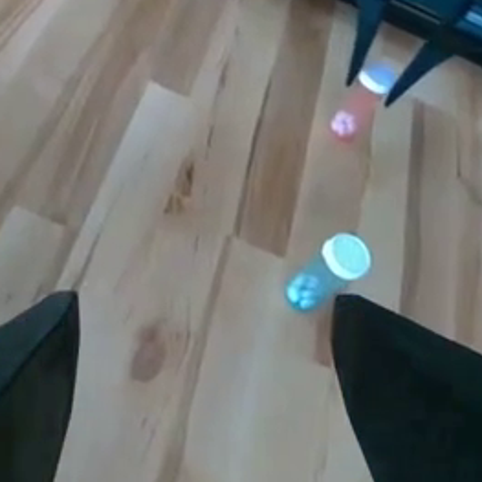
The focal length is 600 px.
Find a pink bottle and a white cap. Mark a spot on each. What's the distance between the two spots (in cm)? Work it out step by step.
Pink bottle: at (376, 77), depth ≈ 43.2 cm
White cap: at (345, 250), depth ≈ 34.2 cm
Gap in the image plane ≈ 13.1 cm
Depth gap = 43.2 − 34.2 = 9.0 cm
Straight-line distance = √(gap in the image plane² + depth gap²) = √(13.1² + 9.0²) = 15.9 cm
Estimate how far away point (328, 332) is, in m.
0.38
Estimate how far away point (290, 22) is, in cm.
53.1
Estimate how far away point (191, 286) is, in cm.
37.1
